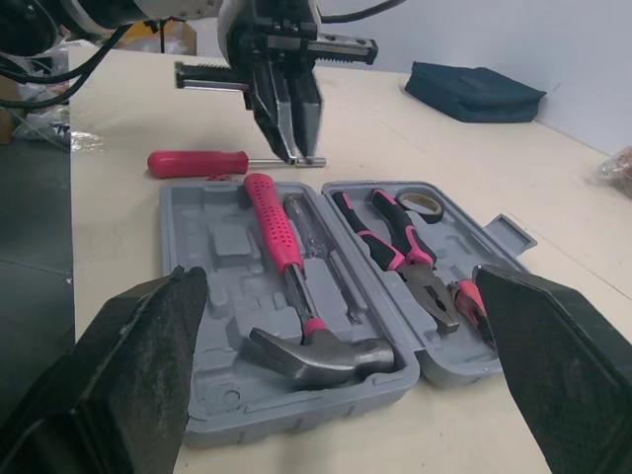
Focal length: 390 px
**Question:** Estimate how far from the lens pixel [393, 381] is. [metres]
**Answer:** 0.20 metres

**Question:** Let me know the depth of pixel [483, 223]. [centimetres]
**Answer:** 39 centimetres

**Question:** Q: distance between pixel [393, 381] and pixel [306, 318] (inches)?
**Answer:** 2 inches

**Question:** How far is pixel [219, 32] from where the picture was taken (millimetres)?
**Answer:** 250 millimetres

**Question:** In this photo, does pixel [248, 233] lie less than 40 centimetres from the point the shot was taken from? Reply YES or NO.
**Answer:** YES

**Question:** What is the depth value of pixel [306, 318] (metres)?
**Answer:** 0.23 metres

